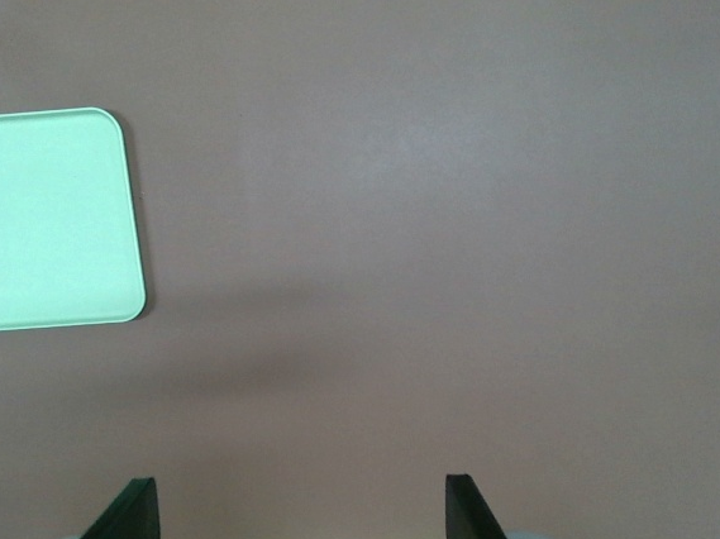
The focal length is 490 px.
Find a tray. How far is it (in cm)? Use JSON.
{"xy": [32, 233], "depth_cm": 61.8}
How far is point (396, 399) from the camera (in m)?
0.660
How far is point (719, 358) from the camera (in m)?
0.645
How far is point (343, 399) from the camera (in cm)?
66.1
